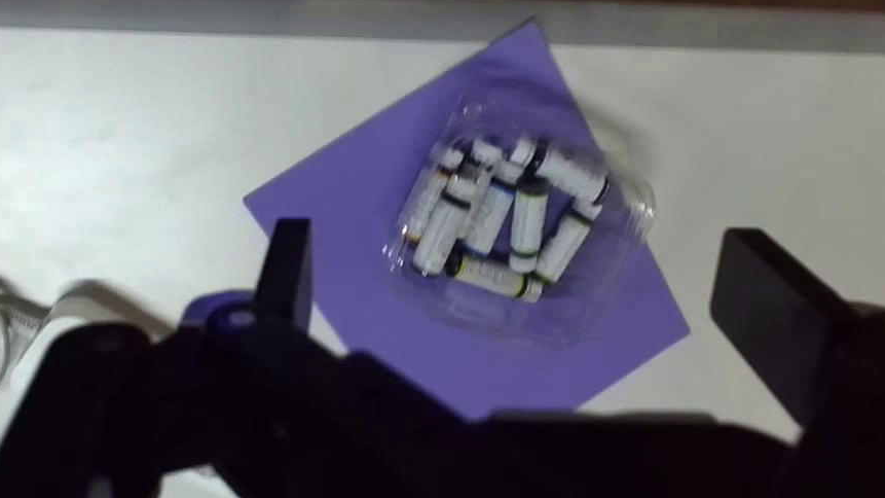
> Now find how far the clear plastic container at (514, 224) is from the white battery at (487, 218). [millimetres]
25 mm
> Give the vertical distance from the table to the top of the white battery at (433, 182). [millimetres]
38 mm
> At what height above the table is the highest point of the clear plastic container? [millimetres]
50 mm
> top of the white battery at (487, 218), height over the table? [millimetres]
40 mm
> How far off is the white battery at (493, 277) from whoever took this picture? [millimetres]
589 mm
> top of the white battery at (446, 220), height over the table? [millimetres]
51 mm
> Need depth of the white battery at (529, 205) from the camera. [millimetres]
560 mm
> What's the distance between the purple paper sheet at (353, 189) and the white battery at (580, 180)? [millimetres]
171 mm
